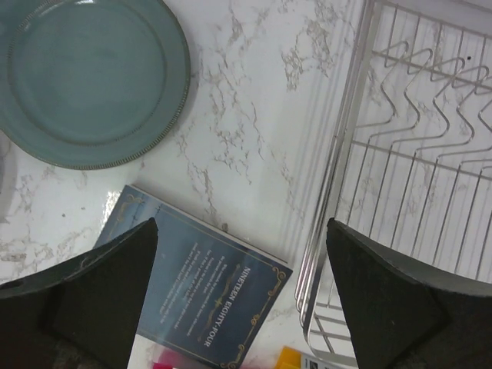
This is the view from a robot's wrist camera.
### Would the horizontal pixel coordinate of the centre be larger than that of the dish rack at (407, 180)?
No.

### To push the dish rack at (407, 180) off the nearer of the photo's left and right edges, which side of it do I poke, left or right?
Left.

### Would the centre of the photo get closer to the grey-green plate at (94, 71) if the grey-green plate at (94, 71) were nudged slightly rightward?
Yes.

